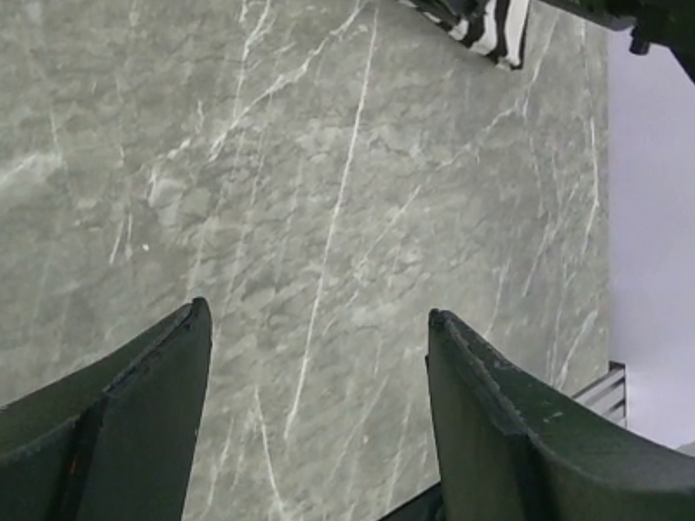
Tell me how far into the scene the surface at (150, 469) sits, measured from the camera. A rough figure will do.
Answer:
11 centimeters
What is the true 3D distance from the surface at (182, 286) to the surface at (150, 469)? A rough figure will do.
Answer:
31 centimeters
Tell me the distance between the camera and the surface at (499, 220). A rough figure will do.
Answer:
64 centimeters
Measure the surface at (582, 321) to the surface at (79, 455), straight line. A rough figure will do.
Answer:
76 centimeters
Where along the depth axis is the surface at (582, 321), counting from the camera? A rough figure will do.
Answer:
78 centimeters
Now determine: the surface at (182, 286) or the surface at (79, 455), which is farther from the camera?
Answer:
The surface at (182, 286)
